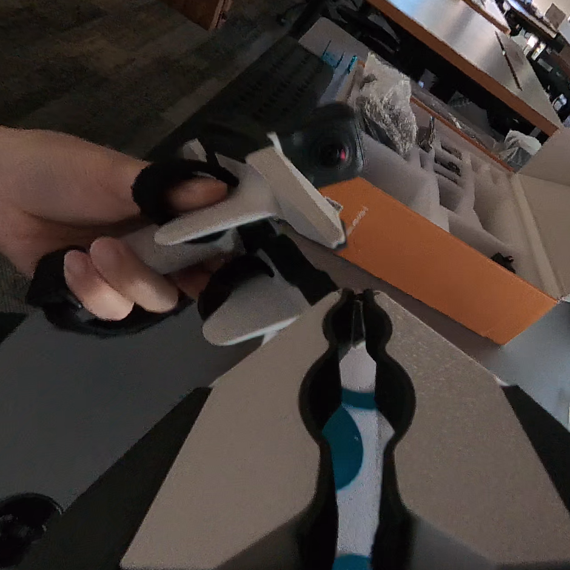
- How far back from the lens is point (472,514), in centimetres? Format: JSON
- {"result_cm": 6.4}
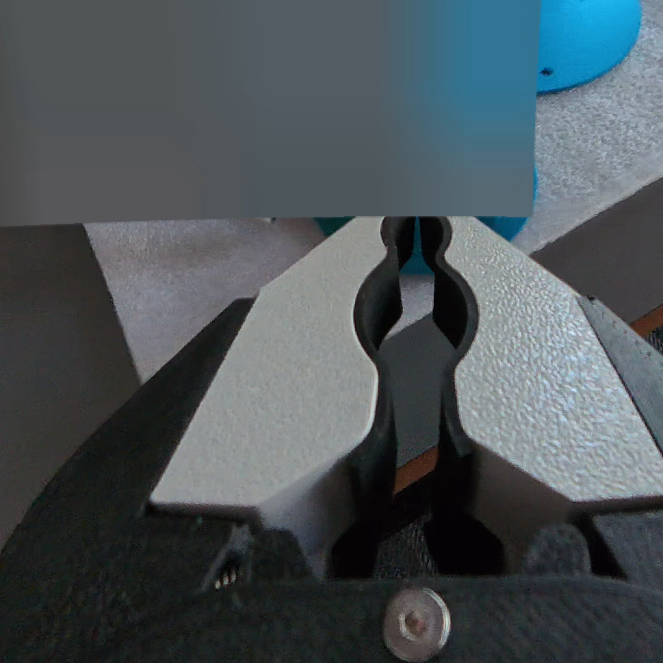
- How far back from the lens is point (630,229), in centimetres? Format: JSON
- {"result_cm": 16.9}
